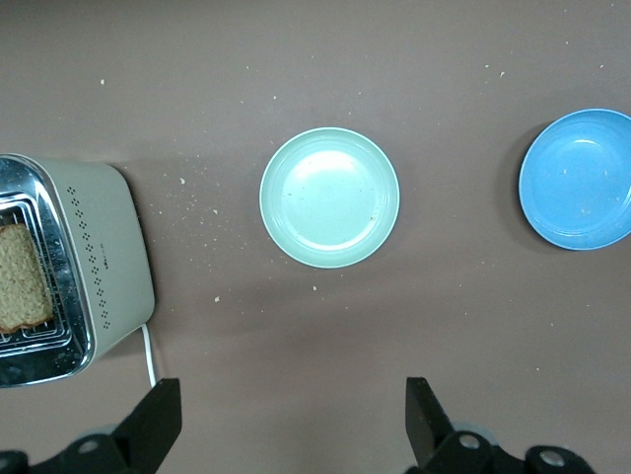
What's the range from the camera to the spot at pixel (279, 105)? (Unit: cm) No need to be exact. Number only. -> 54
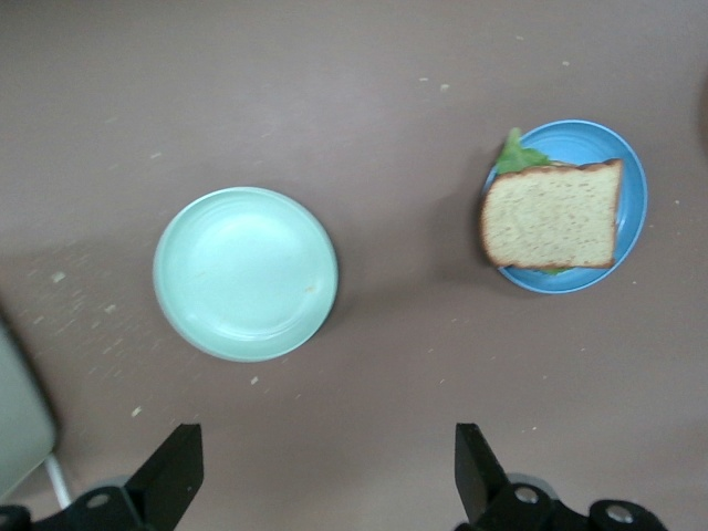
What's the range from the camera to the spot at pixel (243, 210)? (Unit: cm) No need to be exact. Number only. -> 47
